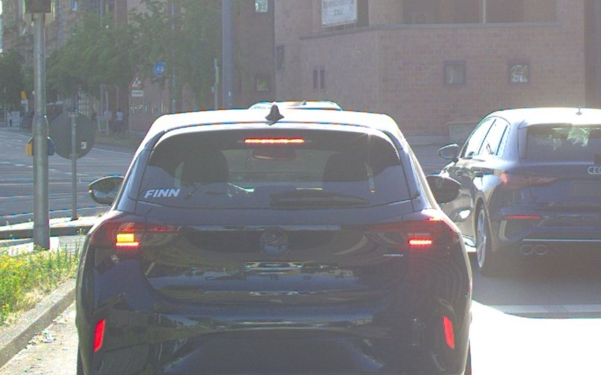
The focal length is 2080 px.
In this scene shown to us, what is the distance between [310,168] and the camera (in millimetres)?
8848

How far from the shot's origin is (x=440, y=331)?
8538 mm

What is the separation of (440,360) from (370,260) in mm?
505

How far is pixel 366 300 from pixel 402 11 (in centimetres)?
7108

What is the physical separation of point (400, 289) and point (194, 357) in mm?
880

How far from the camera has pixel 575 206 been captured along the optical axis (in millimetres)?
16671

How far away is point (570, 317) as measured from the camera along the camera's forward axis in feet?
47.8

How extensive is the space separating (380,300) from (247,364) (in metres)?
0.62

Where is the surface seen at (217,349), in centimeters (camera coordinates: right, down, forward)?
(-33, 65, 842)

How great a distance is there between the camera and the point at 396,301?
334 inches

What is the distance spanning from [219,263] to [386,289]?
0.69 m

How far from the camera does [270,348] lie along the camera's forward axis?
333 inches

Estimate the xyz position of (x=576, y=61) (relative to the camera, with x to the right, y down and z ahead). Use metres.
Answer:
(10.33, -4.68, 77.37)

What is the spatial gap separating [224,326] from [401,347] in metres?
0.72

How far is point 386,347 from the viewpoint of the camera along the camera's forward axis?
27.6ft

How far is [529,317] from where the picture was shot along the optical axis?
1456cm

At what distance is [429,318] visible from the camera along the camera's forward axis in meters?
8.54

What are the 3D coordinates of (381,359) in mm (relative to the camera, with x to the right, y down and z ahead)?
(329, 696, 8498)
